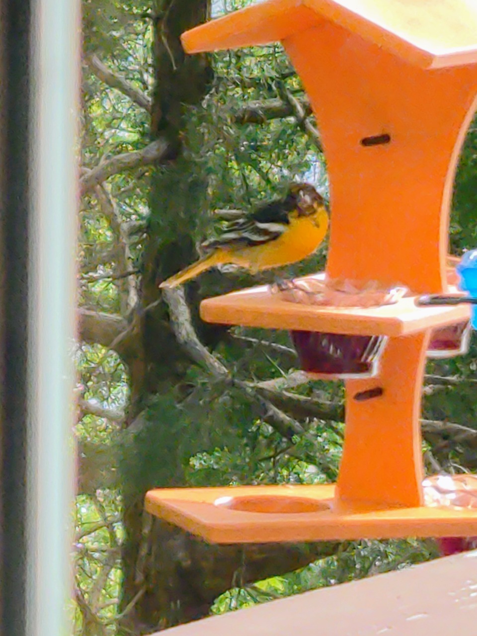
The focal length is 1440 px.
1. closer to camera: the surface at x=308, y=502 or the surface at x=153, y=476?
the surface at x=308, y=502
2. How far off is the baltimore oriole at x=266, y=235 from the surface at x=130, y=533, in centimeters?
48.7 centimetres
3. Is the surface at x=11, y=370 farther from the camera than the baltimore oriole at x=266, y=235, or is it the other way around?
the baltimore oriole at x=266, y=235
4. Estimate the distance that separates the surface at x=153, y=476 and the surface at x=308, y=502. (in centimeters)
38.2 centimetres
5. Has the surface at x=130, y=533 got more than 200 centimetres of space between it and the camera? Write 1 for yes and 0 for no.
0
